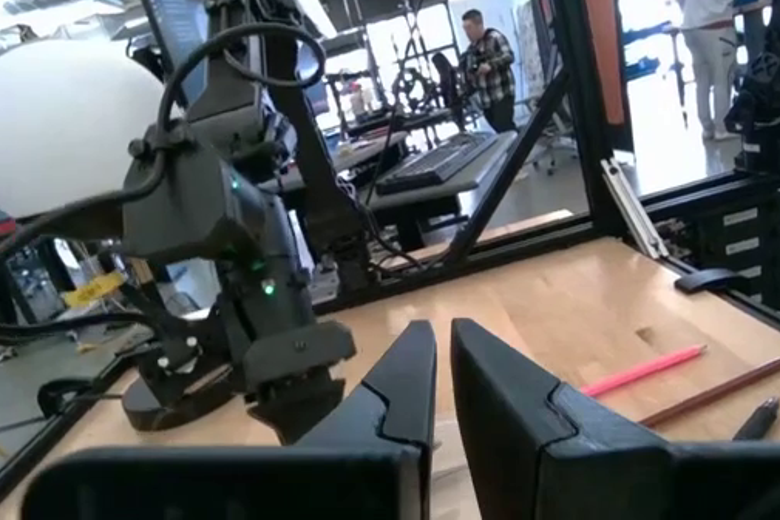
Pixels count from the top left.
The planar move that aligns the end effector with the black pen is 22 cm right and 16 cm down.
The pink pencil is located 37 cm from the end effector's fingertips.
The gripper's remaining advance to be level with the black pen is 16 cm.
